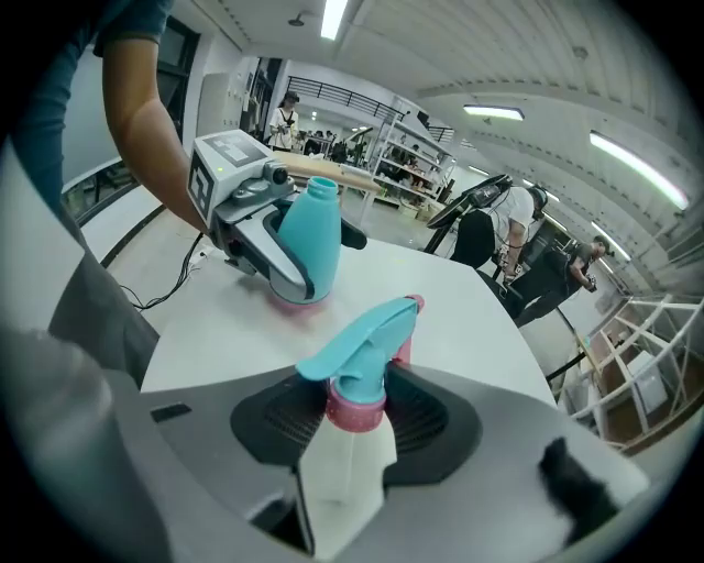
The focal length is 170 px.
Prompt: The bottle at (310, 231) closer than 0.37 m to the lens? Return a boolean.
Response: True

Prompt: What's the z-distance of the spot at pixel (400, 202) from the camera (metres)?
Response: 3.921

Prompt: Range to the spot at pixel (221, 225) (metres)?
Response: 0.128

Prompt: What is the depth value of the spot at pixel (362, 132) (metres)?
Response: 1.390

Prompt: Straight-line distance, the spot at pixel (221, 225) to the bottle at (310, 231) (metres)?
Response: 0.089

